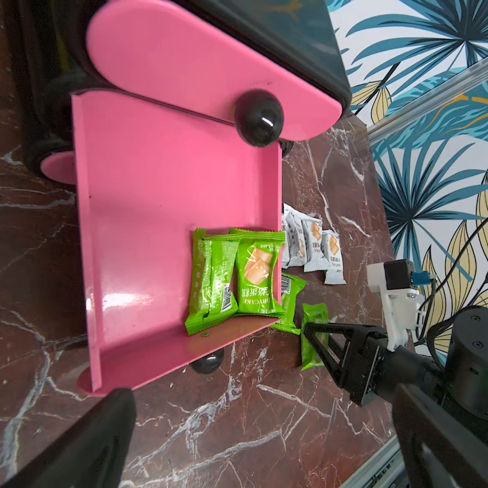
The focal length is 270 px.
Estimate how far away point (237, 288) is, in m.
0.26
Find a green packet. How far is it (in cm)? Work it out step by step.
Pixel: (257, 253)
Edges: (257, 231), (257, 314)
Span in the image = 314 - 231 = 83 px
Real span ≈ 7.5 cm
Depth = focal length × real span / span in the image = 270 × 7.5 / 83 = 24.4 cm
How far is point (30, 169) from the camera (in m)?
0.19
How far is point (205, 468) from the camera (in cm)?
24.4
